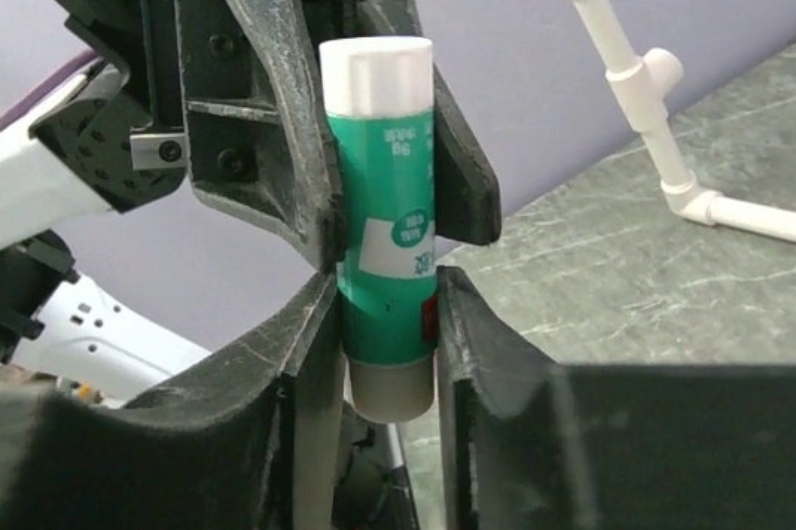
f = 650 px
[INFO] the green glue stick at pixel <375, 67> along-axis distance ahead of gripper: 0.5 cm
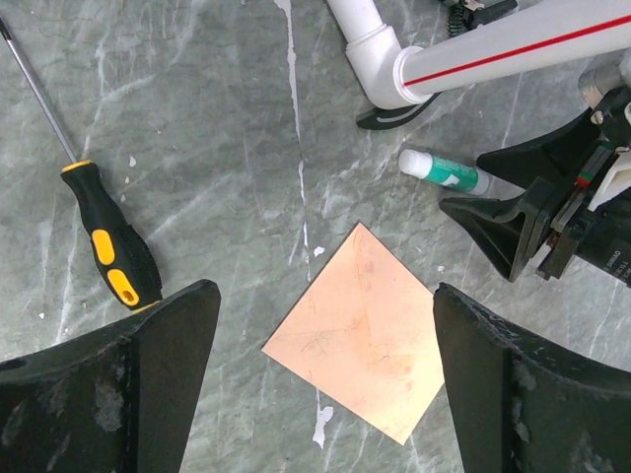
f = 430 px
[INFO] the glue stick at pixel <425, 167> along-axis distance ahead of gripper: 15.4 cm
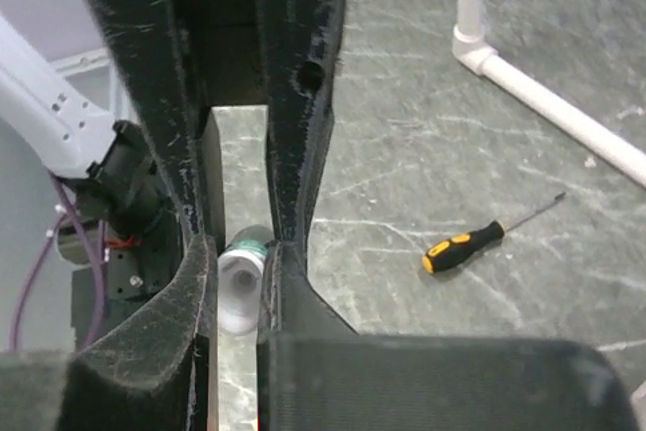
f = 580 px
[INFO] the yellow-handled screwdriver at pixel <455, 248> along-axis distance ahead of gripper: 22.0 cm
